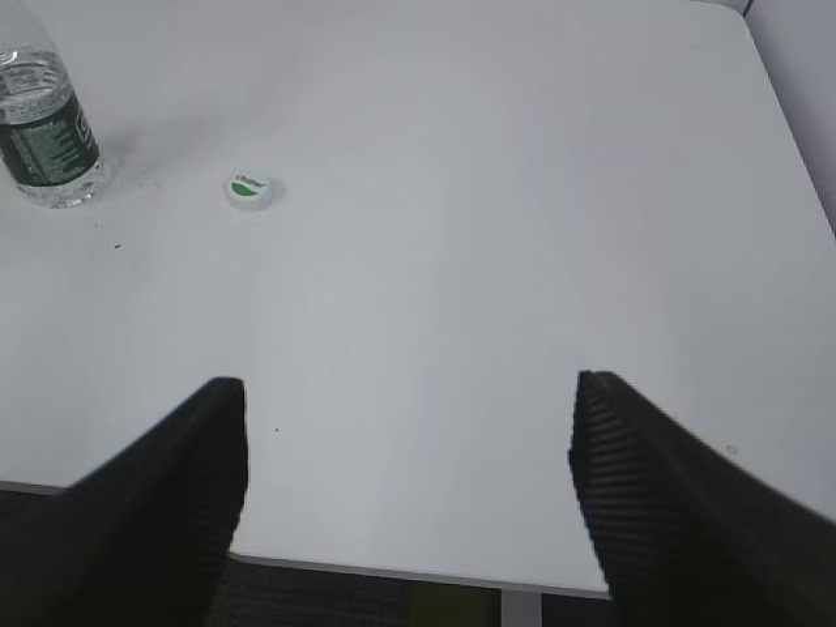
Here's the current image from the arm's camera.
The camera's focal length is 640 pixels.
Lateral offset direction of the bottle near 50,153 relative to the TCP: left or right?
Left, no doubt.
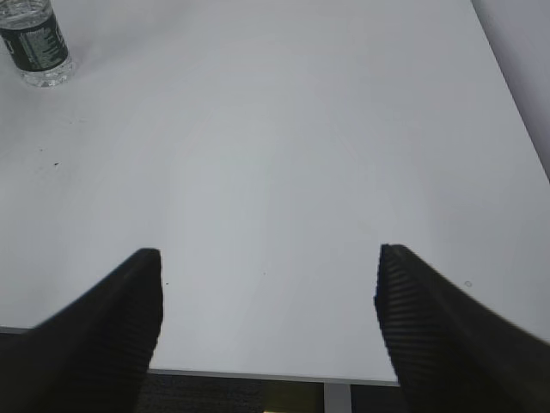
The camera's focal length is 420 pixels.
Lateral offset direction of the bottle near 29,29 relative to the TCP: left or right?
Left, no doubt.
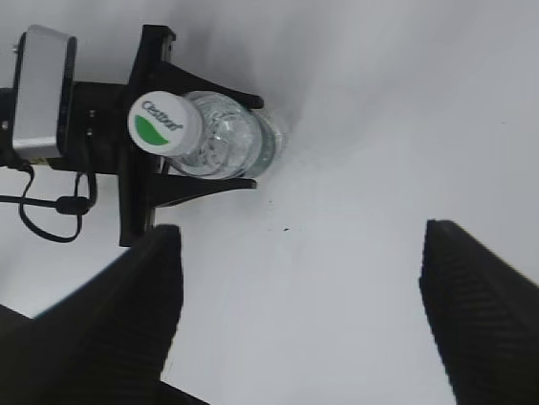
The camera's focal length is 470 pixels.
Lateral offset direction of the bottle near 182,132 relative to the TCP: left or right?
Left, no doubt.
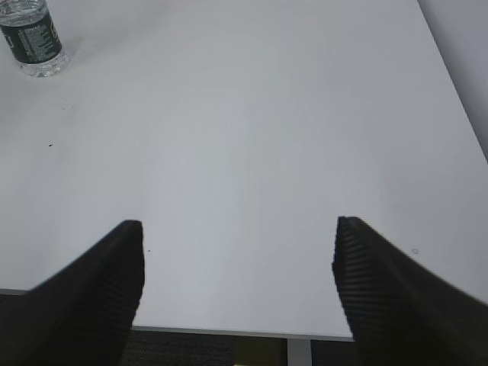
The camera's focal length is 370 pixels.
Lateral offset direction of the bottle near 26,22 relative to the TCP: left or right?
Left, no doubt.
